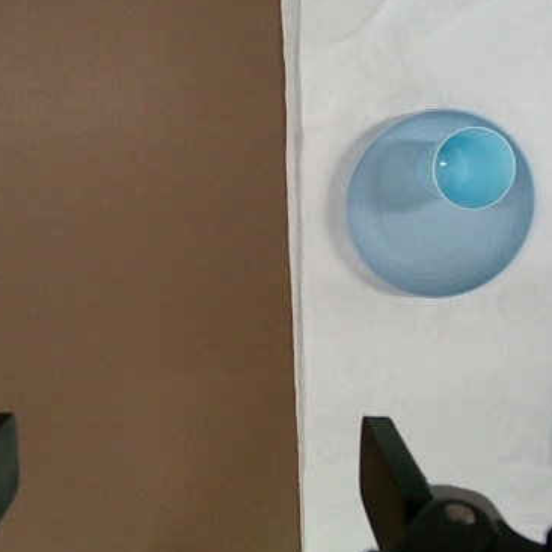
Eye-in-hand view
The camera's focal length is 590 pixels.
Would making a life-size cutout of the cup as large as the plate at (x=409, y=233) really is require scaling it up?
yes

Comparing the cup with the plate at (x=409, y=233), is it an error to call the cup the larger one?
yes

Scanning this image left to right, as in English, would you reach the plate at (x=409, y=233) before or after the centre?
after

